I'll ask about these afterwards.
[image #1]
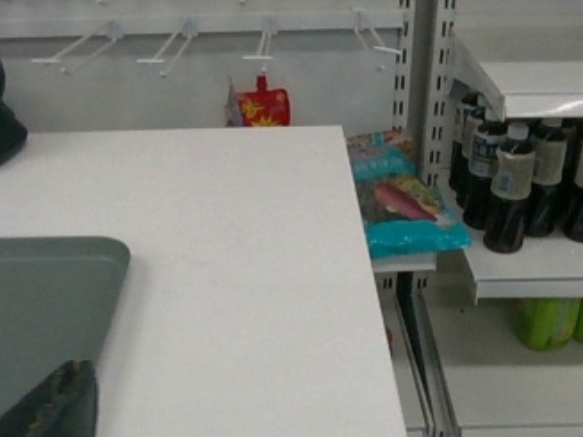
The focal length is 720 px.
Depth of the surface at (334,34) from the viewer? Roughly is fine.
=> 119 centimeters
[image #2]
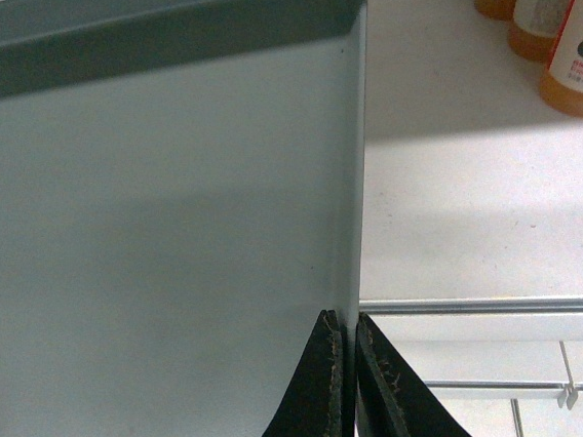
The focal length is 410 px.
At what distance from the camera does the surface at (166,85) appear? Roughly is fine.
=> 16 centimeters
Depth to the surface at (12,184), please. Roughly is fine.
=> 17 centimeters
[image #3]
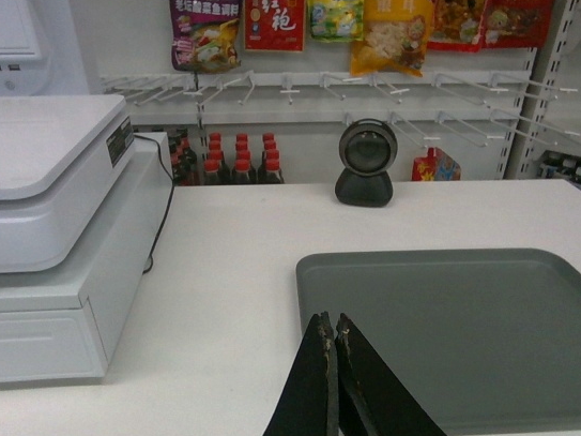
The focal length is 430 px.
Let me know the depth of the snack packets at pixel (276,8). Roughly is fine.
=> 100 centimeters
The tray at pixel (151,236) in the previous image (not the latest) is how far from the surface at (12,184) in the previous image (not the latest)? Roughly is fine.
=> 8 centimeters
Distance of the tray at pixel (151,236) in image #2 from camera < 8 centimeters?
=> no
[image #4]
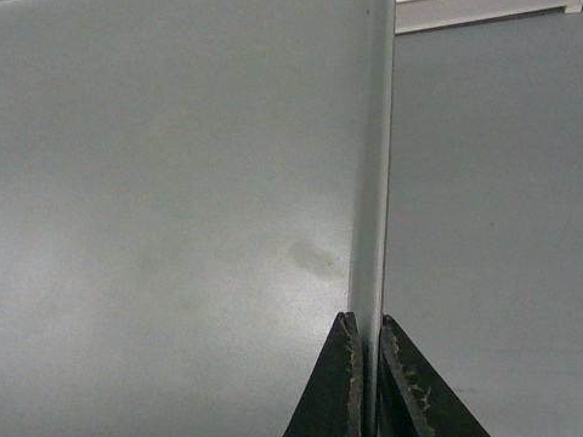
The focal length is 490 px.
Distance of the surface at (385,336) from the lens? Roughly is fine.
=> 9 centimeters
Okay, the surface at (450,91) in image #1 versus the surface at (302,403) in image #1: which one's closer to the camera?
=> the surface at (302,403) in image #1
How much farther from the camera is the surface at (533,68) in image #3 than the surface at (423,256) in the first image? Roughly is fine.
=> 16 centimeters
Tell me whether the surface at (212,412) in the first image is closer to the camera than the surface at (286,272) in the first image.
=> yes
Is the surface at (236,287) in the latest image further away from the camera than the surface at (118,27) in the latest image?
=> no
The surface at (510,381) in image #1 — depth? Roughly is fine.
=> 121 centimeters
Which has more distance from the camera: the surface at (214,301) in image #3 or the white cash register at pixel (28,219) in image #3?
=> the surface at (214,301) in image #3
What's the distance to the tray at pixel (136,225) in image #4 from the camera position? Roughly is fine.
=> 14 centimeters
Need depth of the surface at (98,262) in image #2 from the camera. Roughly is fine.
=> 14 centimeters
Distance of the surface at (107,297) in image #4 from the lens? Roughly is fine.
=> 13 centimeters
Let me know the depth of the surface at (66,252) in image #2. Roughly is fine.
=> 14 centimeters
